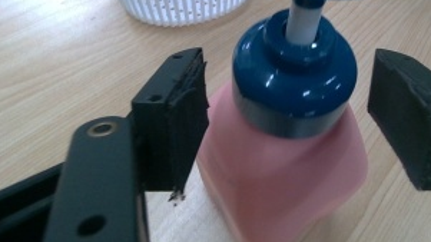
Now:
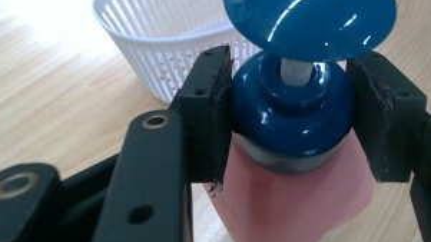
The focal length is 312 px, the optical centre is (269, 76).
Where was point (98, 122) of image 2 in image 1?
[65, 37]
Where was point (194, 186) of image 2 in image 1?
hidden
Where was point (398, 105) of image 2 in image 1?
on the gripper
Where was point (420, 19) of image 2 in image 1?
out of view
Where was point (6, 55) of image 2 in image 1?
out of view
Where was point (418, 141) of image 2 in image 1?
on the gripper
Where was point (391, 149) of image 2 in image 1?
on the gripper
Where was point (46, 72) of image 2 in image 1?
out of view
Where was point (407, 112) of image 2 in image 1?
on the gripper
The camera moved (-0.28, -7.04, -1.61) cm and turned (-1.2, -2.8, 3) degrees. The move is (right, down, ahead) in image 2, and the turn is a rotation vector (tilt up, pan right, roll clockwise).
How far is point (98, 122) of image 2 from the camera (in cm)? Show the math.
In image 1: (65, 37)
Lens distortion: small
Without the rotation = (65, 37) rotated by (1.2, 2.8, -3) degrees = (84, 42)
Disparity in y = 42 - 122 = -80 px
Pixels from centre = 42 - 76 = -34 px
Depth = (focal length · move down - pixels from centre · move ahead) / disparity = (312 · (-7.04) - (-34) · (-1.61)) / (-80) = (-2196.48 - 54.74) / (-80) = -2251.22 / (-80) = 28.1 cm
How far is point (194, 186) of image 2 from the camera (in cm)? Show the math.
In image 1: hidden, so can't triangulate
Estimated depth ≈ 24.5 cm
